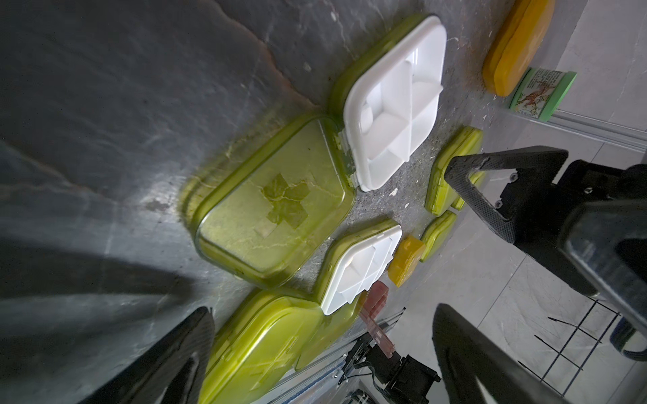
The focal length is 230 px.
Estimate how far the orange pillbox at [514, 45] sits to the left or right of the gripper tips. Give it in metres. Format: JSON Positive means left.
=> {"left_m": -0.160}
How far forward must the end effector still travel before its fingertips draw level with the green lid at [276, 206]? Give it in metres. Format: JSON
=> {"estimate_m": 0.026}
The gripper should point straight at the green lid at [276, 206]. How far must it move in each in-plane direction? Give it in metres. Format: JSON Use signs: + is left and down.
=> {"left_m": 0.021, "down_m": -0.037}
Along the line the hand is pointing, how far ahead of the fingertips does the orange pillbox at [514, 45] lie? Give it in metres. Format: JSON
=> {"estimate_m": 0.157}
